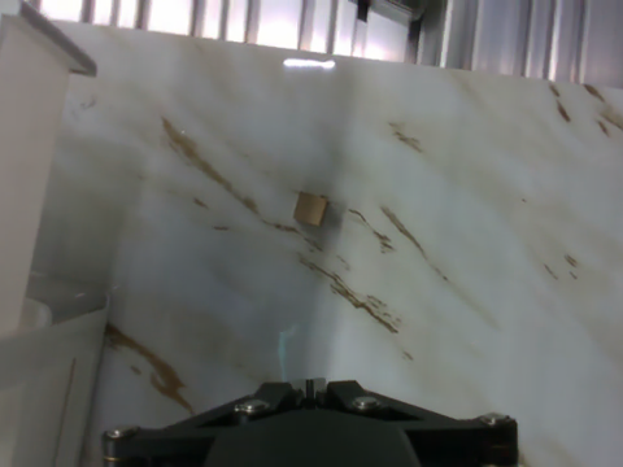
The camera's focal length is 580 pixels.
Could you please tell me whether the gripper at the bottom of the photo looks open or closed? The gripper looks closed, or very nearly so.
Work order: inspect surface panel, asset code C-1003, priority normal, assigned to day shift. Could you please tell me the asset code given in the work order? C-1003
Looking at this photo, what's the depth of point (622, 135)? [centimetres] around 42.4 cm
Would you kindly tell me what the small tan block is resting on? The small tan block is resting on a pale, marble-patterned surface with brown veins.
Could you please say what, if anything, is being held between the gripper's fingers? The gripper does not appear to be holding anything.
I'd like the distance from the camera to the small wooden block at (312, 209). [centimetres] around 42.5 cm
